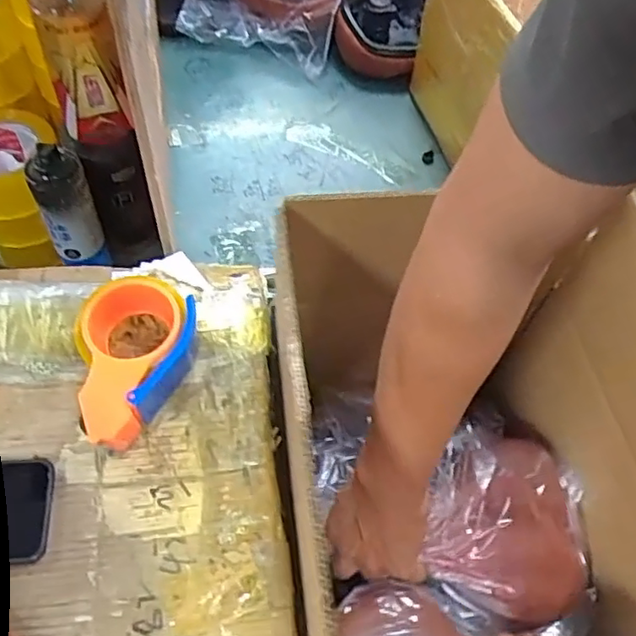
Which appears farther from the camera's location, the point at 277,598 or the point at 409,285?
the point at 277,598

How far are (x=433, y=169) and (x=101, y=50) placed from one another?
456mm

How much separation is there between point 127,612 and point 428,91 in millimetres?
728

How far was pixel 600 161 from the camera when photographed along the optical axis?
11.33 inches

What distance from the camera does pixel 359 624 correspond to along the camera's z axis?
56.1 cm

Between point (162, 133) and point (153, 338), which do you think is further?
point (162, 133)

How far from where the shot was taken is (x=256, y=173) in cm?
82.4

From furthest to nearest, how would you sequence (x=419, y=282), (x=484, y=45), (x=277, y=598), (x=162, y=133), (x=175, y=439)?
1. (x=162, y=133)
2. (x=484, y=45)
3. (x=175, y=439)
4. (x=277, y=598)
5. (x=419, y=282)

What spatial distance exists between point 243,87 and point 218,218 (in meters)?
0.266

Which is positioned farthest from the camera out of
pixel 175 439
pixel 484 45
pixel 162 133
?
pixel 162 133

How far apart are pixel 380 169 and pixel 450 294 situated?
50.3 centimetres

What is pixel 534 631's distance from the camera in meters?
0.595

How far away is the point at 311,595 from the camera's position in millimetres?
586

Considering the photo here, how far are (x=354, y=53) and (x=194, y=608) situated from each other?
0.764 m

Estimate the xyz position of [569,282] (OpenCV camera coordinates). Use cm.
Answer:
(21.9, -3.1, 54.5)

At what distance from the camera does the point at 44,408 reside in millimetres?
542

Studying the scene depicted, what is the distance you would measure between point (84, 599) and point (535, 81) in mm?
459

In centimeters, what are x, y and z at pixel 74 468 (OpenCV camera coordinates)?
(-20.2, 12.5, 52.1)

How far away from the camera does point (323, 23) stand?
944 mm

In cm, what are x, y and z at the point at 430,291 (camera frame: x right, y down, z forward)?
(6.9, -1.6, 38.3)

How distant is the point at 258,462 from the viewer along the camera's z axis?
523 mm

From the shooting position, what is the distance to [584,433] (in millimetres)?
590
